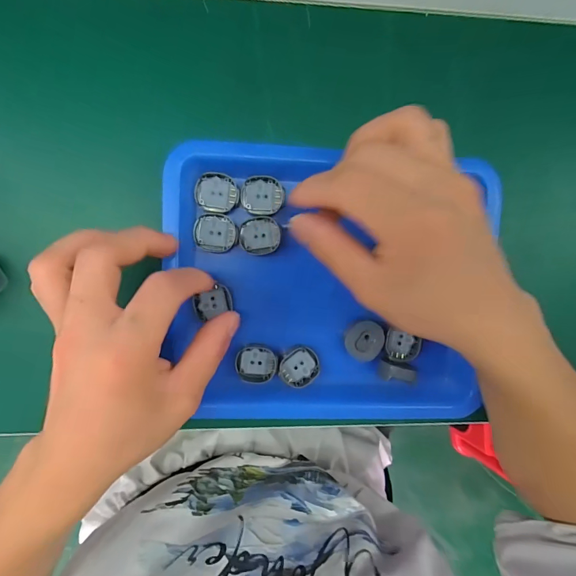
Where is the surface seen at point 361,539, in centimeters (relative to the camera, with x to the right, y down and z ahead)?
(5.1, 17.4, 25.6)

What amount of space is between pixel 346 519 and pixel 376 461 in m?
0.147

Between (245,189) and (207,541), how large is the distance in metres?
0.235

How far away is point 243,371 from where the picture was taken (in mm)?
259

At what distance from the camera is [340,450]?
1.270ft

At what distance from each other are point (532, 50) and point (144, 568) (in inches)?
24.64

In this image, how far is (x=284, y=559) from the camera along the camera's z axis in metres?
0.245

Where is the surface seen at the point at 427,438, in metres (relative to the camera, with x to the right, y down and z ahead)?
(0.383, 0.415, 1.021)

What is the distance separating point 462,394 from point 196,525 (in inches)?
8.23

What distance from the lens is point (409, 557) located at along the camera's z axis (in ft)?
0.830

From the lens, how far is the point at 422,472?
102.3 cm

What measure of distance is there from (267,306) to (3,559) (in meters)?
0.202

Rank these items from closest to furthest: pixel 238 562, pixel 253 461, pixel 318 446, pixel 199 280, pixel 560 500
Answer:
pixel 199 280 < pixel 238 562 < pixel 560 500 < pixel 253 461 < pixel 318 446

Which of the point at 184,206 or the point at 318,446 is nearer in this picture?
the point at 184,206

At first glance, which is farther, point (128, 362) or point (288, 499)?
point (288, 499)

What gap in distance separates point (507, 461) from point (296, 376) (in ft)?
0.556

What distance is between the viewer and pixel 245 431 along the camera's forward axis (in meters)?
0.364

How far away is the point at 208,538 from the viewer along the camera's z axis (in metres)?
0.249

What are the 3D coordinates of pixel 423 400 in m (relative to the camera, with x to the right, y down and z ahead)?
(0.100, 0.083, 0.274)

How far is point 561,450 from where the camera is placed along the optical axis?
0.256 meters

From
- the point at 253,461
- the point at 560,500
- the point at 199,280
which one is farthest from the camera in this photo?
the point at 253,461

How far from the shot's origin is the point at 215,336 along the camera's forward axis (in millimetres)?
214

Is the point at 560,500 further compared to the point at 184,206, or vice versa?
the point at 560,500
